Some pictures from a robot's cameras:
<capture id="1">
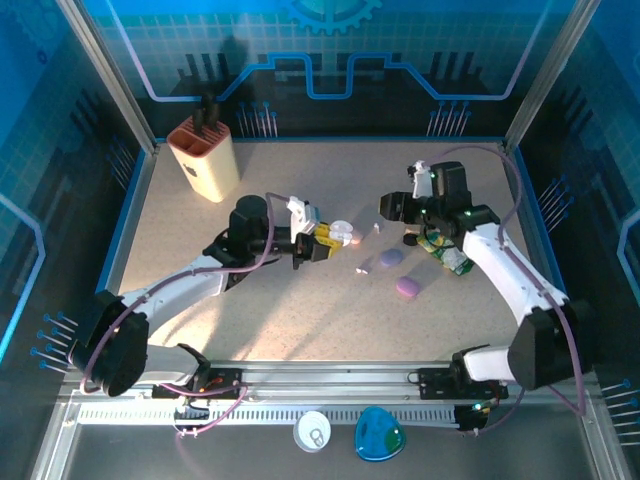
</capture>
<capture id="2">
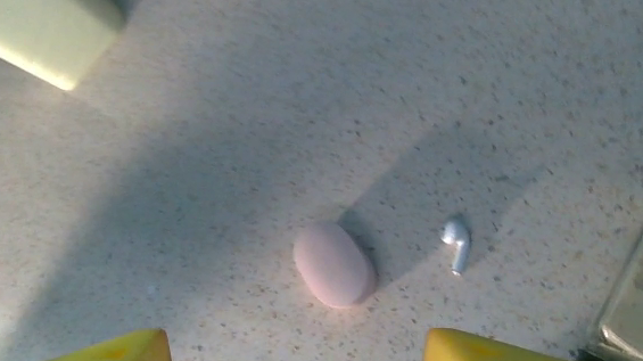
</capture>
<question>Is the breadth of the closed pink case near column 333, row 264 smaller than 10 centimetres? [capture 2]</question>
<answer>yes</answer>
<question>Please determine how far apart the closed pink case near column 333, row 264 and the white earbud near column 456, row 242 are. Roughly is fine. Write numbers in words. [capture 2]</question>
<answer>eight centimetres</answer>
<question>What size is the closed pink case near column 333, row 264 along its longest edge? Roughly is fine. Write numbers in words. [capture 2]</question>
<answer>six centimetres</answer>
